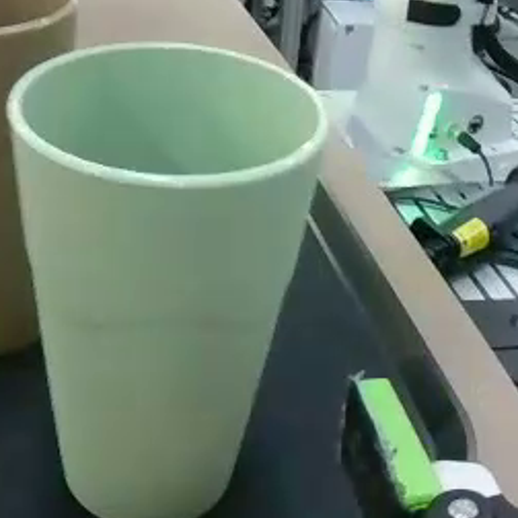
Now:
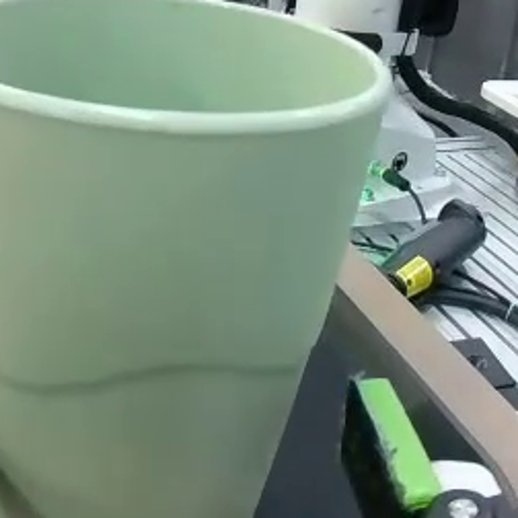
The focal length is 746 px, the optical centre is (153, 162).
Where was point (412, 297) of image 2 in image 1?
[464, 258]
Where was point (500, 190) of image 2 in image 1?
out of view
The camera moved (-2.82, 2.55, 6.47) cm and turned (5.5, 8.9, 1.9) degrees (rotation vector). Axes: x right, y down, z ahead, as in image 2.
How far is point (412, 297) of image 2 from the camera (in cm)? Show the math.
Same point in image 1: (464, 258)
Lens distortion: too large to triangulate
Depth: about 58.9 cm
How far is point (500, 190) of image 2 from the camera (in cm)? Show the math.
Same point in image 1: out of view, so can't triangulate
Depth: about 82.7 cm
